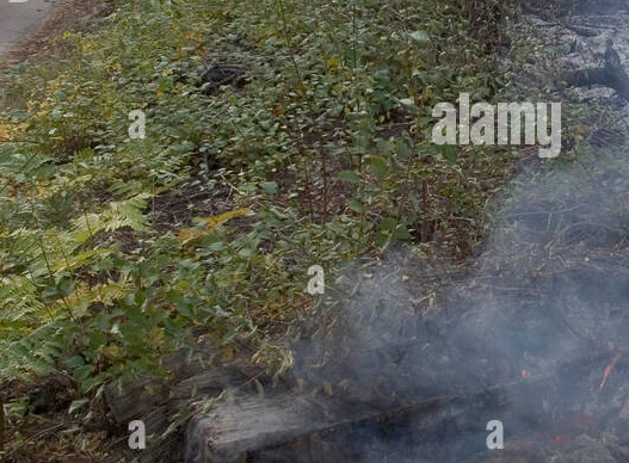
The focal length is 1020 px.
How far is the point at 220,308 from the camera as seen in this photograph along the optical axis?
5.33 m

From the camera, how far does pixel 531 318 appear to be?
5032 millimetres

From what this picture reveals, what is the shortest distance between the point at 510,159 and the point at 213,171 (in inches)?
91.9

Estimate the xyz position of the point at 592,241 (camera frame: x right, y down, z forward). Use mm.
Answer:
(1565, 62, 5622)

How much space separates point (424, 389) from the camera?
15.6 feet

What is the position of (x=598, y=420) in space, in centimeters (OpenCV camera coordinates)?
(129, 87, 455)

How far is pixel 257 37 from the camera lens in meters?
9.98

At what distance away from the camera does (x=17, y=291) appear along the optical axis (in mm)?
5307

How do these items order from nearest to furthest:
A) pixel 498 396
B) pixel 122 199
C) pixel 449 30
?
pixel 498 396 → pixel 122 199 → pixel 449 30

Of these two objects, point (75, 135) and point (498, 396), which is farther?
point (75, 135)

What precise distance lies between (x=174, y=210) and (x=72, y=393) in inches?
83.9

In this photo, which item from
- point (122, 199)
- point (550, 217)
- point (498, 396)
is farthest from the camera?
point (122, 199)

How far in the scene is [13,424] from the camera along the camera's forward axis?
5231 millimetres

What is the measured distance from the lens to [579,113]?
279 inches

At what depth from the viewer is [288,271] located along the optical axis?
565 centimetres

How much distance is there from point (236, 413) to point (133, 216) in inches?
56.0

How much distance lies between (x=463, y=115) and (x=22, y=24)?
41.5 feet

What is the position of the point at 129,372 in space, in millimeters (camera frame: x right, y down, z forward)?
(-853, 665, 5114)

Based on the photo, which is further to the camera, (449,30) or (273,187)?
(449,30)

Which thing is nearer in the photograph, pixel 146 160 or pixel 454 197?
pixel 454 197

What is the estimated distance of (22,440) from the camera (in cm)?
513

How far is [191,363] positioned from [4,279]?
1.05 meters

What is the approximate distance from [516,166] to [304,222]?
147 cm
